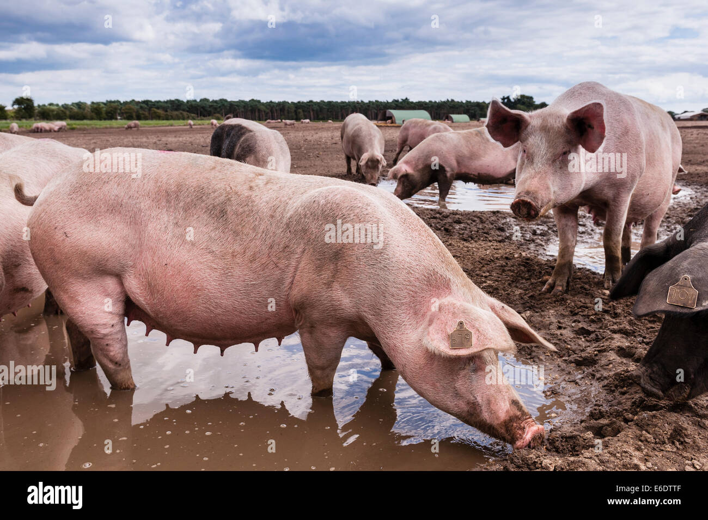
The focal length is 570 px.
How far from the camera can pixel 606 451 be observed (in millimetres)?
2959

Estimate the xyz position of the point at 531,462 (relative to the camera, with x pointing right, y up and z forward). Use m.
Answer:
(0.90, -1.03, 2.87)

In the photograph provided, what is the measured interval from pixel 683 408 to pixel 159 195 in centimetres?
348

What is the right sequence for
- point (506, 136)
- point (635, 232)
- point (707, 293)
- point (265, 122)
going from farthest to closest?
point (265, 122)
point (635, 232)
point (506, 136)
point (707, 293)

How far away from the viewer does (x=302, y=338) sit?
3.42 metres

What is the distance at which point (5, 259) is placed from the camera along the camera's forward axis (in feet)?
13.4

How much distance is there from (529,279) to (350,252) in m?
3.55

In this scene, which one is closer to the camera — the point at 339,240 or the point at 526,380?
the point at 339,240

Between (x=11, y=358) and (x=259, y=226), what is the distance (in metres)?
2.64

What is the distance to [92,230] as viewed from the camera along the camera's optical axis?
3.41 m

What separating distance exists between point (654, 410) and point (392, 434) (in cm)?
160

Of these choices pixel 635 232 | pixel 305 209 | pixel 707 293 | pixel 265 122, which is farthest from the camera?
pixel 265 122

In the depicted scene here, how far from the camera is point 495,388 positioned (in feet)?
9.72

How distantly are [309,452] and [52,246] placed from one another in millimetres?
1979

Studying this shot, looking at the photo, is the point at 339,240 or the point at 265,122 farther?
the point at 265,122

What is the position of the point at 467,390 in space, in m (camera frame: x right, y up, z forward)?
(0.60, -0.69, 2.98)

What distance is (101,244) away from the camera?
3410 mm

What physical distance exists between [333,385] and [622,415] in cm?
183

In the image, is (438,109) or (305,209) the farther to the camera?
(438,109)

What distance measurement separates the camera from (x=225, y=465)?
10.1 feet

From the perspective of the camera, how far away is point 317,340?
3375 mm

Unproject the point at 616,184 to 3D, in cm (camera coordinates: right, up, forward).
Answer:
(243, 70, 523)

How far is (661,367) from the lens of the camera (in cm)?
343
